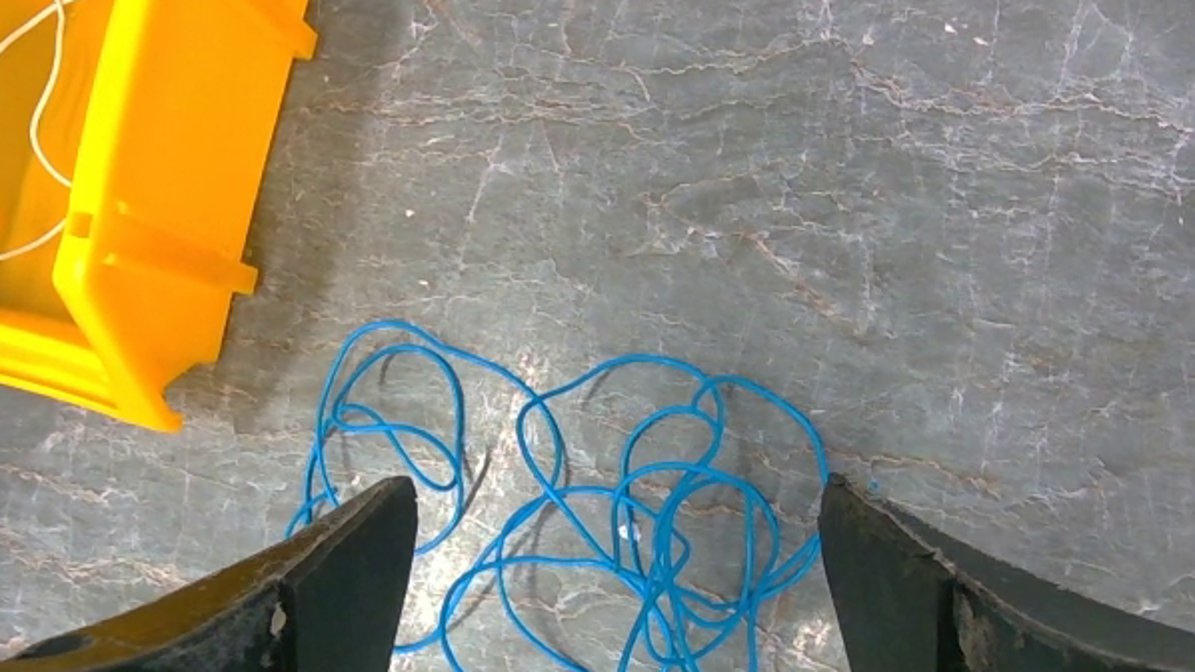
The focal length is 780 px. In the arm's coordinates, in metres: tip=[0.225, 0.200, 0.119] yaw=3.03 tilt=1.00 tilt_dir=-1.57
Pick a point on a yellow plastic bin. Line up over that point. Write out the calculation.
Yellow plastic bin: pixel (160, 113)
Where the gripper would land: (662, 494)
Gap right in the image ≈ -0.145 m
Gap up in the image ≈ 0.116 m
Image right, in the arm's axes = (cos(yaw), sin(yaw)) = (cos(3.03), sin(3.03)) = (-0.994, 0.111)
Image up, in the arm's axes = (-sin(yaw), cos(yaw)) = (-0.111, -0.994)
Move = gap right · image right + gap up · image up = -0.145 · (-0.994, 0.111) + 0.116 · (-0.111, -0.994) = (0.131, -0.131) m
Goal = tip + move = (0.225, 0.200) + (0.131, -0.131) = (0.356, 0.069) m
Length of the move = √(0.131² + (-0.131)²) = 0.185 m
Lined up before moving (within 0.02 m)? 0.185 ≥ 0.02, so no
